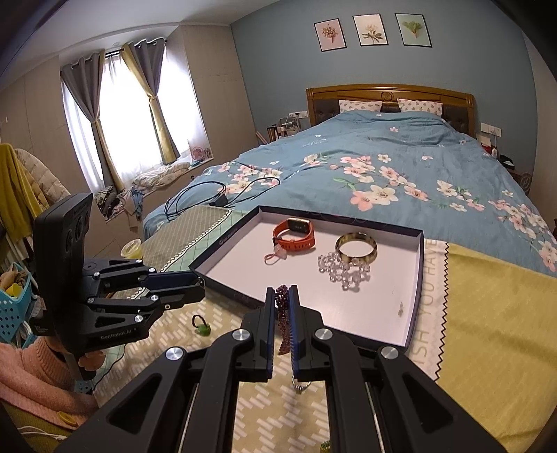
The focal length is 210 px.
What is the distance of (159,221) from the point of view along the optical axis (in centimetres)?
90.0

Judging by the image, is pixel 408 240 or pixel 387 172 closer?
pixel 408 240

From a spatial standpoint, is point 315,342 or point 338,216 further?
point 338,216

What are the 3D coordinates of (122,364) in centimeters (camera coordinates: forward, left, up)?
(19.6, 21.4, -16.7)

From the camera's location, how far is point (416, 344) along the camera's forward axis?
0.17 meters

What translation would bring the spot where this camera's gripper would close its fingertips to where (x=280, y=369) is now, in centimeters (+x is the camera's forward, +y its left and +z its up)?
(5.7, 0.1, -9.1)

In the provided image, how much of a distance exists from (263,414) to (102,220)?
213.4cm

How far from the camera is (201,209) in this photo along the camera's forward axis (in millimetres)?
531

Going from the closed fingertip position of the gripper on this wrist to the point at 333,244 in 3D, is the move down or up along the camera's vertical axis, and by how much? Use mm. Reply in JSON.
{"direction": "up", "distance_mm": 32}

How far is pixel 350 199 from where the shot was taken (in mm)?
527

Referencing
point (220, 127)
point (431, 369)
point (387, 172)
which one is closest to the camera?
point (431, 369)

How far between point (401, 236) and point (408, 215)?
0.22 m

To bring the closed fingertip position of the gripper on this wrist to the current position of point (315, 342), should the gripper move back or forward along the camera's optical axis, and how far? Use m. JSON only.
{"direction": "back", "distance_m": 0.058}

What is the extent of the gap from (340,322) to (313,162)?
0.72 metres

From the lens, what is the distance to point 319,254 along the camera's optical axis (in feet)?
1.01

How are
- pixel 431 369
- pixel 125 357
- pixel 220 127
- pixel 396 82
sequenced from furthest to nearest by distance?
pixel 220 127 → pixel 396 82 → pixel 125 357 → pixel 431 369

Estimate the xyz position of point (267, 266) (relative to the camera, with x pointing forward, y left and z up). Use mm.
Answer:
(312, 18, -37)

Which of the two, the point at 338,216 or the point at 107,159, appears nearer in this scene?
the point at 338,216

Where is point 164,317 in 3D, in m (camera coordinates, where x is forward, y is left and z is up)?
(0.261, 0.165, -0.109)

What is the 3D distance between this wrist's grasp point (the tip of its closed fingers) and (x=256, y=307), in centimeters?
12.1

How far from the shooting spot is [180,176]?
2.08 m

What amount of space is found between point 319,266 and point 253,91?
2970mm

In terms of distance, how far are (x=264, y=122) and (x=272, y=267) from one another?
2859 mm

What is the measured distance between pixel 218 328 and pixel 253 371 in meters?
0.20

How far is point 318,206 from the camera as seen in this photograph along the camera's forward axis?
55.0 centimetres

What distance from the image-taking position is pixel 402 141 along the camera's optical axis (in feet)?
3.44

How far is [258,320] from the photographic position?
8.7 centimetres
